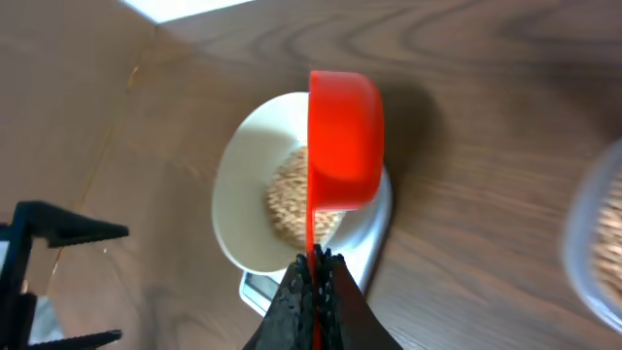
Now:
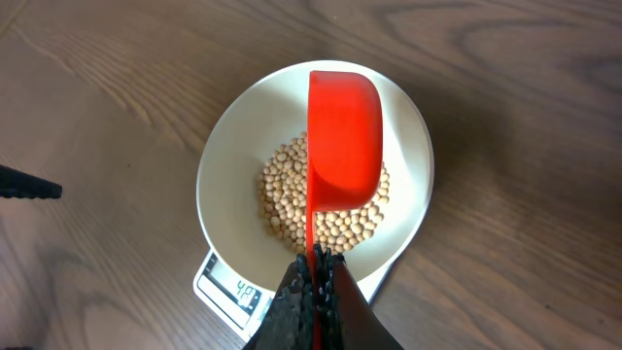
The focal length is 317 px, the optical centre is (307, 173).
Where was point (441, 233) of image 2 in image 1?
[417, 208]
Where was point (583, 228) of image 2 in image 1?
[539, 173]
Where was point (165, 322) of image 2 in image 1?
[228, 327]
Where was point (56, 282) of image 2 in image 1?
[157, 311]
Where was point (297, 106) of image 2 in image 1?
[278, 134]
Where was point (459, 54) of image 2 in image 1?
[408, 52]
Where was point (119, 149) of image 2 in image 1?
[182, 202]
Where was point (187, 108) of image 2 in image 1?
[221, 158]
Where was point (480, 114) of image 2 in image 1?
[433, 97]
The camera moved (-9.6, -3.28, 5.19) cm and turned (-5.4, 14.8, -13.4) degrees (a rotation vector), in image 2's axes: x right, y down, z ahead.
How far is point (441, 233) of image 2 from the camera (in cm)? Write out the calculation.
Same point in image 1: (417, 208)
Lens distortion: small
Corrected for the turn = (417, 208) rotated by (5.4, -14.8, 13.4) degrees = (324, 191)
Disparity in x = 324 − 441 = -117 px
Pixels from centre = 324 − 307 = 17 px
Depth = (focal length × move right − pixels from centre × move ahead) ÷ disparity = (317 × (-9.6) − 17 × 5.19) ÷ (-117) = (-3043.2 − 88.23) ÷ (-117) = -3131.43 ÷ (-117) = 26.8 cm
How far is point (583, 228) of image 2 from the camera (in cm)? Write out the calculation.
Same point in image 1: (539, 173)
Lens distortion: small
Corrected for the turn = (539, 173) rotated by (5.4, -14.8, 13.4) degrees = (429, 183)
Disparity in x = 429 − 583 = -154 px
Pixels from centre = 429 − 307 = 122 px
Depth = (focal length × move right − pixels from centre × move ahead) ÷ disparity = (317 × (-9.6) − 122 × 5.19) ÷ (-154) = (-3043.2 − 633.18) ÷ (-154) = -3676.38 ÷ (-154) = 23.9 cm
